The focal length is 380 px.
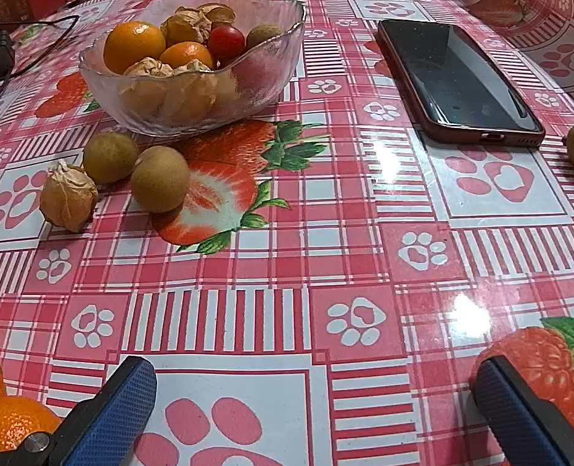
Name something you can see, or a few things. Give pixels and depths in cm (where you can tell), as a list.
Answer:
- phone (457,79): 20.1 cm
- glass bowl (195,64)
- tabletop (385,277): 13.0 cm

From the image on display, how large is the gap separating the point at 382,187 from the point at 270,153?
54mm

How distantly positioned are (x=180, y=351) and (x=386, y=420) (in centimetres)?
6.9

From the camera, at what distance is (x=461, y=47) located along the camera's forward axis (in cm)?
23.2

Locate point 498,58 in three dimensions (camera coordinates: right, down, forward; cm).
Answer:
(16.3, -14.1, 24.3)

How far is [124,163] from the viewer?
0.532 feet

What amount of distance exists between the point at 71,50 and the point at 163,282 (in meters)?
0.327

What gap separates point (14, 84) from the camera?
288 mm

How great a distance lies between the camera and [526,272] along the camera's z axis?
0.126 m

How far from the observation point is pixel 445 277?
0.420 feet

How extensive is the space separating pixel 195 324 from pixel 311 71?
6.95 inches

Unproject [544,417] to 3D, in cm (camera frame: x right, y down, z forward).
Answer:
(5.9, 4.2, 6.5)

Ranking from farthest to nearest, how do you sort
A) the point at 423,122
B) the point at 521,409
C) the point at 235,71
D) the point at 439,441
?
the point at 423,122 > the point at 235,71 > the point at 439,441 > the point at 521,409

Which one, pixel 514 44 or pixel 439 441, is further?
pixel 514 44

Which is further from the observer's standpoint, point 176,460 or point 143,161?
point 143,161

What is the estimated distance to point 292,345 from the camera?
11.7 cm

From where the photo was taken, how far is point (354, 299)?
0.412 ft

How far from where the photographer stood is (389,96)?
0.204 m
